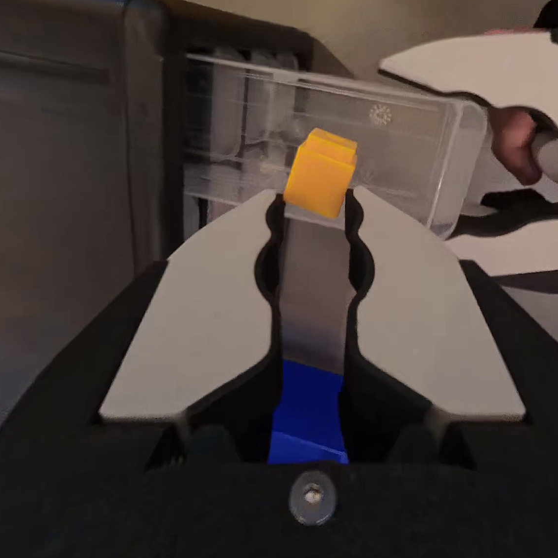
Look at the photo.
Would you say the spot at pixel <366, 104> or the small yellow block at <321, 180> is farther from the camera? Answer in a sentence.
From the camera's viewpoint, the farther of the spot at pixel <366, 104> and the small yellow block at <321, 180> is the spot at pixel <366, 104>.
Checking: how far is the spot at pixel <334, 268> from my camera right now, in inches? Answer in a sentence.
In this image, the depth of the spot at pixel <334, 268> is roughly 15.4 inches.
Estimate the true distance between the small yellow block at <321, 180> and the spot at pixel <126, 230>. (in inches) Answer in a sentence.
Going straight from the small yellow block at <321, 180> to the spot at pixel <126, 230> covers 3.4 inches.
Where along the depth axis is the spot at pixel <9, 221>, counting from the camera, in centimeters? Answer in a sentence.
Looking through the camera, the spot at pixel <9, 221> is about 18.5 centimeters away.
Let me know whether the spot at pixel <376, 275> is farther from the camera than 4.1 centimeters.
Yep.
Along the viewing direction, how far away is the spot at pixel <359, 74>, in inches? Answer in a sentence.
From where the picture was taken, the spot at pixel <359, 74> is about 11.5 inches away.
